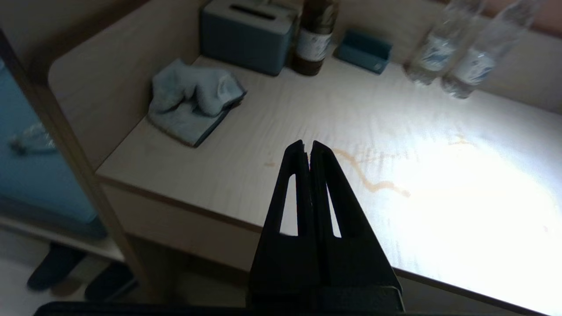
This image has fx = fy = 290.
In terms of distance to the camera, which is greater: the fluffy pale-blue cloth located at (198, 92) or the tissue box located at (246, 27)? the tissue box
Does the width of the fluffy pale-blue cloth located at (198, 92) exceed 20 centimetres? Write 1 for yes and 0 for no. 0
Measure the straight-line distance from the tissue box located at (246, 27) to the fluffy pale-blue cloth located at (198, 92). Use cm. 15.9 centimetres
